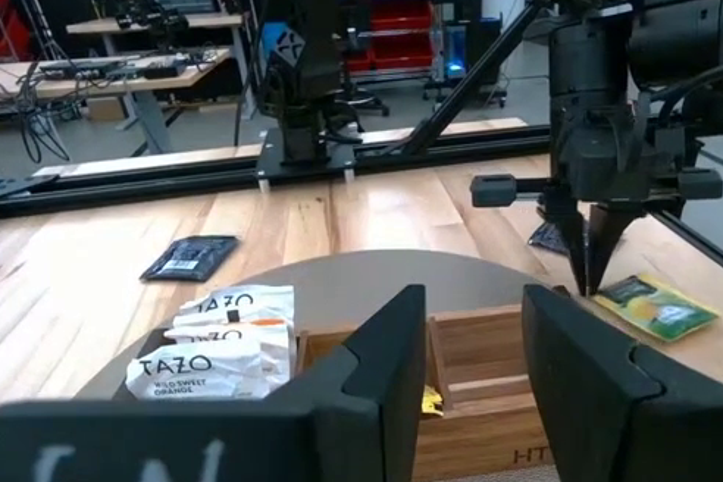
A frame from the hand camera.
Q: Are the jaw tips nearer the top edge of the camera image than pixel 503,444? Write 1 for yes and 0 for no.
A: 1
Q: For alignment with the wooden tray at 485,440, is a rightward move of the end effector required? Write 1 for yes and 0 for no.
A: 1
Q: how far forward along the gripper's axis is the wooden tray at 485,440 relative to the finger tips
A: 3.6 inches
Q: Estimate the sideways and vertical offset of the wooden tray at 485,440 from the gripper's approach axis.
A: right 0.6 inches, then down 5.1 inches
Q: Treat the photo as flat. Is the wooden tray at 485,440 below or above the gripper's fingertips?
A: below
